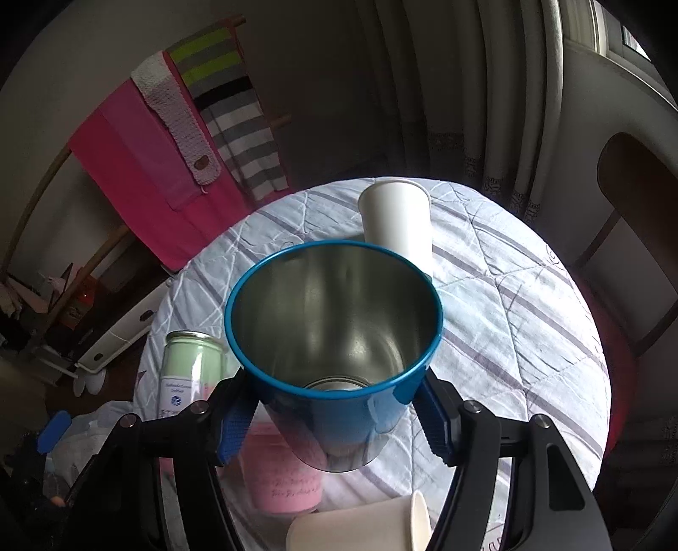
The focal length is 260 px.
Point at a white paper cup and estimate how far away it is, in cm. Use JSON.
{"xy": [398, 220], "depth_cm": 21.3}
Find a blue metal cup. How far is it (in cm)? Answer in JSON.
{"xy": [335, 352], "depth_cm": 14.0}
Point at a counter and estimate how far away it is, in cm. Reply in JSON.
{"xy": [530, 322], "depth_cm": 18.9}
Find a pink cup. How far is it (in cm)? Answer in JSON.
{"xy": [284, 479], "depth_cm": 14.2}
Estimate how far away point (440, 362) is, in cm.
20.1
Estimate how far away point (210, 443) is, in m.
0.061
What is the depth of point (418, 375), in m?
0.079
